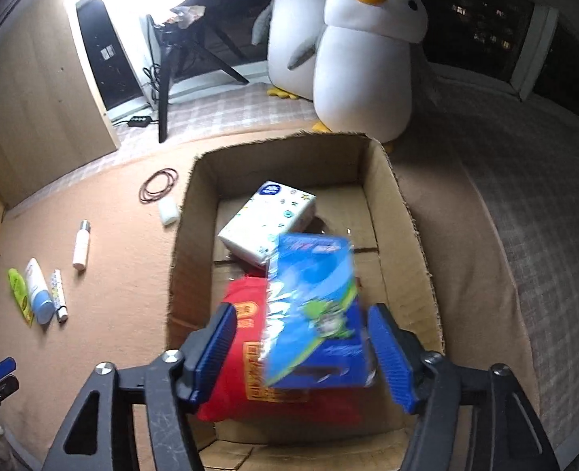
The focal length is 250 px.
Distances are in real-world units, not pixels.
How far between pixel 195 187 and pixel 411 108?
0.24m

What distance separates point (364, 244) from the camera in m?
0.22

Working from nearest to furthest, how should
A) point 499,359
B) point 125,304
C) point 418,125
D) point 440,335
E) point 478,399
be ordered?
point 478,399 → point 440,335 → point 499,359 → point 125,304 → point 418,125

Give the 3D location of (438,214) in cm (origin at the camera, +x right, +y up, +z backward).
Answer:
(15.8, 2.3, -23.2)

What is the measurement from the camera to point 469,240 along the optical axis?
21.4 cm

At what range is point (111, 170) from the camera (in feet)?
1.10

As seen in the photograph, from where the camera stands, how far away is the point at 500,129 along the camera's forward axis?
305mm

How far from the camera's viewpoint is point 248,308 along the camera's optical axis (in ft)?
0.51

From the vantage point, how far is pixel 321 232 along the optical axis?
23.0cm

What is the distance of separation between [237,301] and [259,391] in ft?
0.21

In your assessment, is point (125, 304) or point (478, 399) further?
point (125, 304)

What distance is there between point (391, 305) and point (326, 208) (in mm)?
110

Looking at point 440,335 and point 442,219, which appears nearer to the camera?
point 440,335

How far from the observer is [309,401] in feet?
0.40

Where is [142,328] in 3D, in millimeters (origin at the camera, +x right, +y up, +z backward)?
(-149, -92, -208)

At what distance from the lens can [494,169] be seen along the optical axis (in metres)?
0.26

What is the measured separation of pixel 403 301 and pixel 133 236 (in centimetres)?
29.4

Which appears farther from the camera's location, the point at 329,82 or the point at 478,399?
the point at 329,82

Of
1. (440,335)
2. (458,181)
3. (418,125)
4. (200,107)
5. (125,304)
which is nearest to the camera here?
(440,335)

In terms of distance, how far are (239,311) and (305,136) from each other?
156 millimetres

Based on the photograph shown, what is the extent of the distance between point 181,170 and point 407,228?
278mm

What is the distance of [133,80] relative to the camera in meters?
0.38

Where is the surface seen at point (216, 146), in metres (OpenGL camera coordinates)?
(-0.100, 0.121, -0.316)
